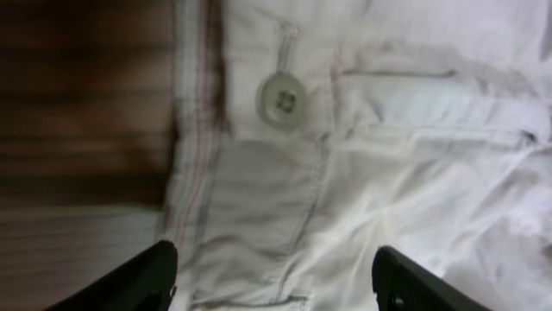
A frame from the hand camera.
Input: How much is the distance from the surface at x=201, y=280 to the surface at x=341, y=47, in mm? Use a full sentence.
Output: Taking depth into account, the surface at x=201, y=280 and the surface at x=341, y=47 are 123 millimetres apart.
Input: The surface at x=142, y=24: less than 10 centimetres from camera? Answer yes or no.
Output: yes
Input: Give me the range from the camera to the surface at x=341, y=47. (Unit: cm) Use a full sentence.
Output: Measured from the camera, the surface at x=341, y=47 is 11.7 centimetres away.
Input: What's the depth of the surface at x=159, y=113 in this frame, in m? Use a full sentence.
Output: The estimated depth of the surface at x=159, y=113 from the camera is 0.094 metres.
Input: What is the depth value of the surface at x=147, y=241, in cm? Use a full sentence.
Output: The range from the camera to the surface at x=147, y=241 is 11.1 centimetres.
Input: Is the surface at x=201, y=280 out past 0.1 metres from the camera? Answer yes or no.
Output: yes
